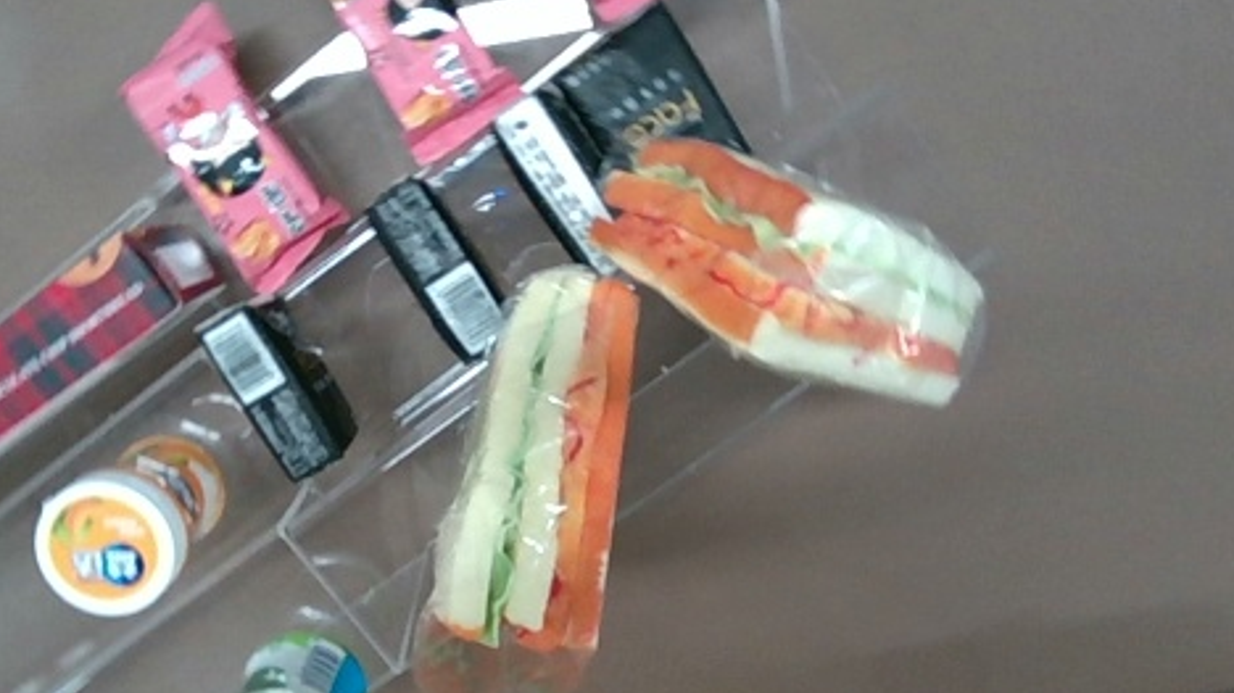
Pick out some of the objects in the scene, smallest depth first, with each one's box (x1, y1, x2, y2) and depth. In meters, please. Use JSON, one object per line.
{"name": "wrapped sandwich", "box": [591, 140, 984, 406], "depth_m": 0.284}
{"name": "white orange-label jar", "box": [34, 437, 224, 617], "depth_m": 0.391}
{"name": "black small box", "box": [367, 179, 504, 361], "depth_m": 0.395}
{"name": "black small box", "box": [551, 5, 749, 177], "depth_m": 0.397}
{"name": "black small box", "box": [198, 303, 356, 482], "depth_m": 0.404}
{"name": "pink snack packet", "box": [121, 3, 351, 295], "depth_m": 0.455}

